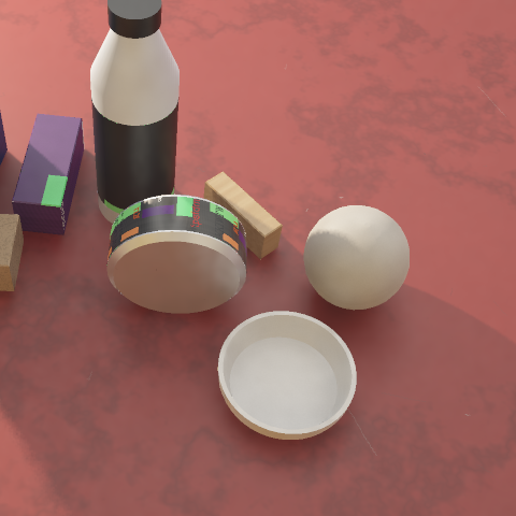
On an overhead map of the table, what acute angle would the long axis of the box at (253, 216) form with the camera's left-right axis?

47°

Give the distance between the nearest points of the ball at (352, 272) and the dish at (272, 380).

1.6 centimetres

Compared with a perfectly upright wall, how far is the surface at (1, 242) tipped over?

90°

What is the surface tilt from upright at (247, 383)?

90°

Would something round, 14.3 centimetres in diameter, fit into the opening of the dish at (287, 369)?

nope

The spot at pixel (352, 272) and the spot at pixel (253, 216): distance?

8.7 centimetres

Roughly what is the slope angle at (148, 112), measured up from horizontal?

90°

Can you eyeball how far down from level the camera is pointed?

53°

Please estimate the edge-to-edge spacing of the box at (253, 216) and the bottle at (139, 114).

2.1 centimetres

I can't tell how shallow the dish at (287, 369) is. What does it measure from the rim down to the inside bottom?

1.8 centimetres

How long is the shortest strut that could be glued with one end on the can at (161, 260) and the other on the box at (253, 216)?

2.5 centimetres

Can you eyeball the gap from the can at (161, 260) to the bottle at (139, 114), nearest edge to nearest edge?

3.4 centimetres

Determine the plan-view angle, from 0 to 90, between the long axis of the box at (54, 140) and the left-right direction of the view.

87°

